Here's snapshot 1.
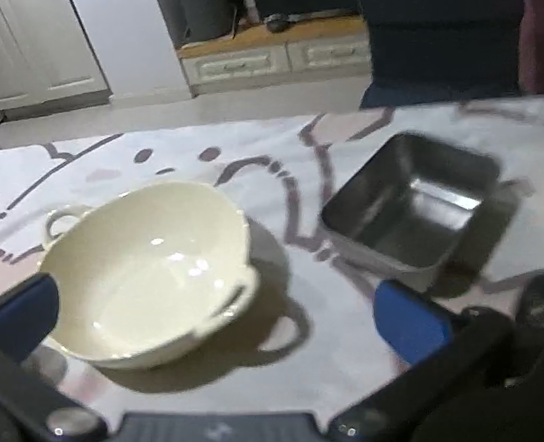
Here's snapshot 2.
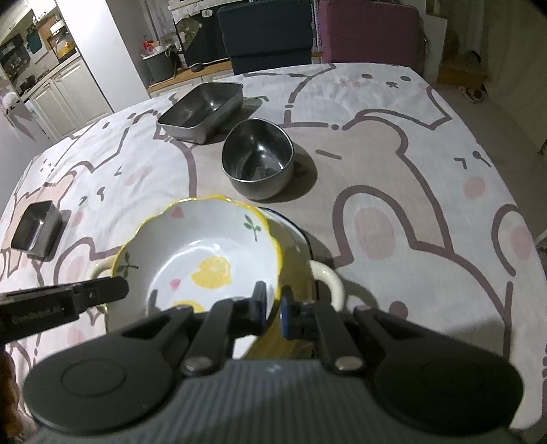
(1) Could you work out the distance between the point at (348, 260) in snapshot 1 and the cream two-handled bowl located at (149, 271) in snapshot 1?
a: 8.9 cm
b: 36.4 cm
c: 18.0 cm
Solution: c
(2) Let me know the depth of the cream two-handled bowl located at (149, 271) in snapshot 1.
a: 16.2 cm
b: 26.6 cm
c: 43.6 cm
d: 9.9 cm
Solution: c
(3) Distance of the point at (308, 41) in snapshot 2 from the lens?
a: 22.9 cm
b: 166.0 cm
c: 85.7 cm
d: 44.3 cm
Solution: c
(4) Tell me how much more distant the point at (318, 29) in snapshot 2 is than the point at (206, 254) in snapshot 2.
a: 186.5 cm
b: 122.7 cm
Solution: b
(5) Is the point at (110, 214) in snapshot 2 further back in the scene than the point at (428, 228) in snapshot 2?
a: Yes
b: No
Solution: a
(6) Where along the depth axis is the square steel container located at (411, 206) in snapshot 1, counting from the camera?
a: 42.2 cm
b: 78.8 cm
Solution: a
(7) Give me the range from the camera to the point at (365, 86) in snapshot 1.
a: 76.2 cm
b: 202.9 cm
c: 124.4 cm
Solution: b
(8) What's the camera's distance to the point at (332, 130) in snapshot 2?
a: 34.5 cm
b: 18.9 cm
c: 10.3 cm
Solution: a
